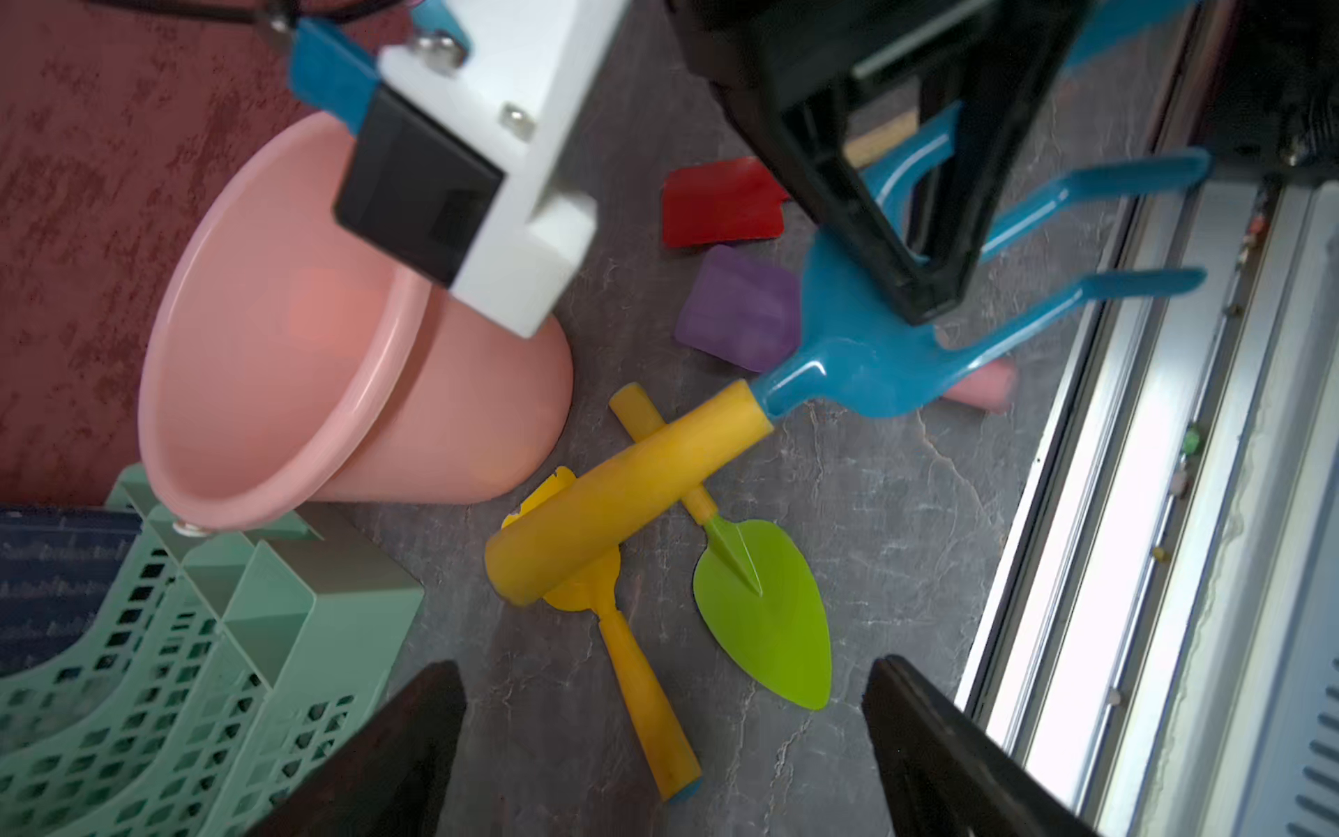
Q: Let me know the length of the yellow handle located at (634, 486). Tell me briefly.
A: Around 96 millimetres long.
